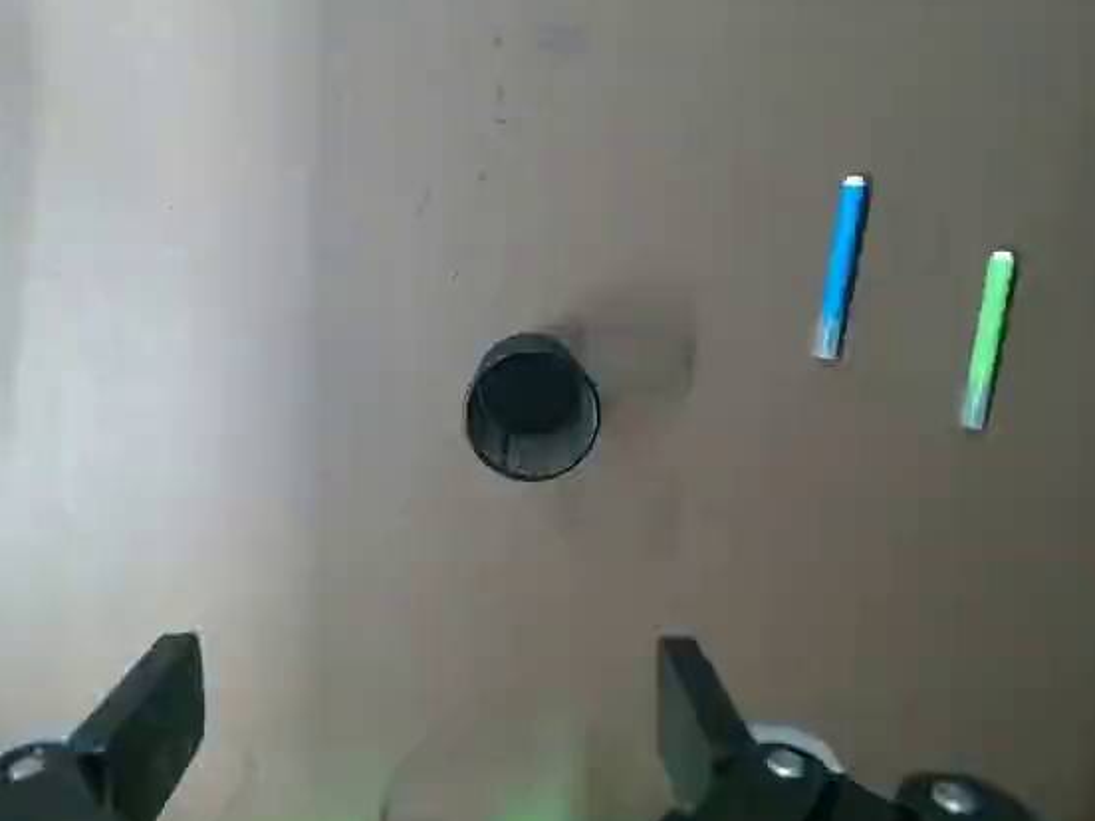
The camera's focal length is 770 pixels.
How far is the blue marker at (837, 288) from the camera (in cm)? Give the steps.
Real size ~ 13.8 cm
Endpoints: (825, 360), (858, 174)
Size in pixels = sqrt((858 - 825)**2 + (360 - 174)**2) = 189 px
Distance = focal length * real size / size in pixels = 770 * 13.8 / 189 = 56.2 cm
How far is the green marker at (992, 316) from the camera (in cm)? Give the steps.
Real size ~ 13.6 cm
Endpoints: (972, 429), (1004, 250)
Size in pixels = sqrt((1004 - 972)**2 + (429 - 250)**2) = 182 px
Distance = focal length * real size / size in pixels = 770 * 13.6 / 182 = 57.5 cm
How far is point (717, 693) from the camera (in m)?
0.115
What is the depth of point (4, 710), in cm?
67.8
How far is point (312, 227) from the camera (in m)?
0.586
